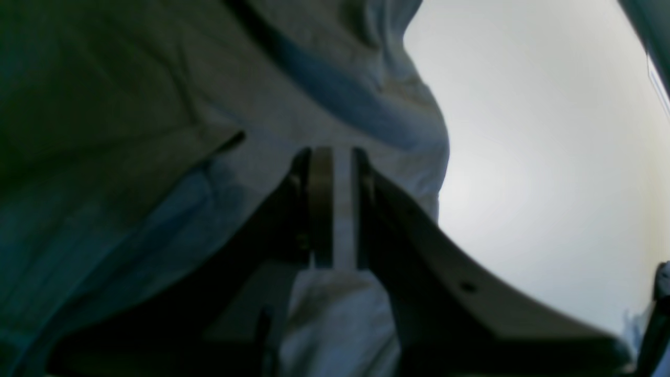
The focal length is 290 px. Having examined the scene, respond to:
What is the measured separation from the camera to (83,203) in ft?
0.34

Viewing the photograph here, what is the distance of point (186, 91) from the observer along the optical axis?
12.5 centimetres

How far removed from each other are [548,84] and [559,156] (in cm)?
7.2

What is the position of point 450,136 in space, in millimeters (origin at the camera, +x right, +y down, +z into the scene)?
(83, -38, 207)

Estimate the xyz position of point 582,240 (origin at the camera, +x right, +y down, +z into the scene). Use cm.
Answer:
(26.2, 5.5, 30.3)

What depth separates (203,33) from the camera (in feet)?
0.42

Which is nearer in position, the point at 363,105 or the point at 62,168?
the point at 62,168

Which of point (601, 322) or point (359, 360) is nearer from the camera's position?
point (359, 360)

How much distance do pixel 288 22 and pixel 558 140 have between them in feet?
0.94

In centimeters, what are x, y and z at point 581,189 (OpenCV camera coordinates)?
(26.5, 0.0, 30.7)

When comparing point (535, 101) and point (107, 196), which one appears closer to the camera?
point (107, 196)

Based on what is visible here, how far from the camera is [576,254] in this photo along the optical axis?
29.5cm

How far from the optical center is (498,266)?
0.750ft

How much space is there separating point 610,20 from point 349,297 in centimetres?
51.3

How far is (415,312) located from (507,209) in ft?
0.69

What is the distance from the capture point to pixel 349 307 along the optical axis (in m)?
0.15

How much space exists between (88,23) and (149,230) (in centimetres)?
8.3

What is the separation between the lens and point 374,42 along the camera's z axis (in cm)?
16.8

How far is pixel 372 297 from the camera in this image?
162 mm

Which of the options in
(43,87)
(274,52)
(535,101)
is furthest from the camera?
(535,101)

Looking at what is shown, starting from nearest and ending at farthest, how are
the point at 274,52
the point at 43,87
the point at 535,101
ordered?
the point at 43,87
the point at 274,52
the point at 535,101

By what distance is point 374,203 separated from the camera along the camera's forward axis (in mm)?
86
